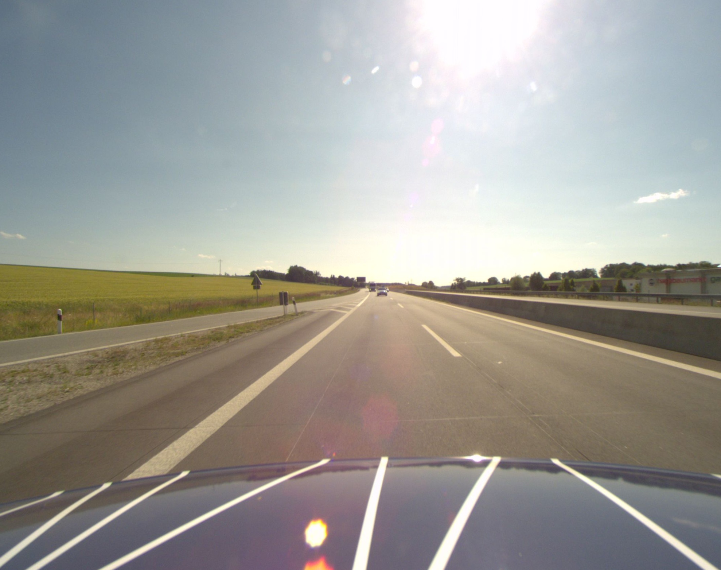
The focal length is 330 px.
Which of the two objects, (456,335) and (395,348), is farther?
(456,335)

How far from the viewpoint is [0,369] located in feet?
26.2

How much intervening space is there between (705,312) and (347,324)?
746 inches

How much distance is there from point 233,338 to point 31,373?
4.94 m

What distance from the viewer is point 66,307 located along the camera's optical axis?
2849 cm

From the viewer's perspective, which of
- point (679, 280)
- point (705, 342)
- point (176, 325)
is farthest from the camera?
point (679, 280)

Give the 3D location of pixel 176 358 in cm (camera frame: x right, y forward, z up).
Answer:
(-461, 878, -187)

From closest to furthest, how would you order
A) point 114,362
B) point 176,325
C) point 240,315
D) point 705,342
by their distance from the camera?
1. point 705,342
2. point 114,362
3. point 176,325
4. point 240,315

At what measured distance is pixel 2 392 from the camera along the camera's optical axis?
20.5 ft

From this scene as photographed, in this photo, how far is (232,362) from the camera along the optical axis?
8.15 m

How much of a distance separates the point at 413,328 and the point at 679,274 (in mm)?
82715

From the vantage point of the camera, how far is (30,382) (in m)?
6.79

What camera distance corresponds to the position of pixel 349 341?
10413mm

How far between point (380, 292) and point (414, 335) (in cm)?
4878

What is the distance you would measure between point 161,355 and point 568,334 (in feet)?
38.9

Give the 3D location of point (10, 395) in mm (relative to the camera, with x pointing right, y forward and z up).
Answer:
(-5892, 6068, -1882)

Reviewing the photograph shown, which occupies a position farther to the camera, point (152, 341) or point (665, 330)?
point (152, 341)

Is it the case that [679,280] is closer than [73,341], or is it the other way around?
[73,341]

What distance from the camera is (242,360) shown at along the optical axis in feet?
27.1

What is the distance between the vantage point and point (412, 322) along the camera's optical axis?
15.2 m

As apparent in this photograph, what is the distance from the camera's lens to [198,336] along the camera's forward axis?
12.7 metres

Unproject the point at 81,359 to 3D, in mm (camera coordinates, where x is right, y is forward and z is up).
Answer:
(-7026, 8971, -1884)

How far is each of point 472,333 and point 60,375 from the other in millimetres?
10559
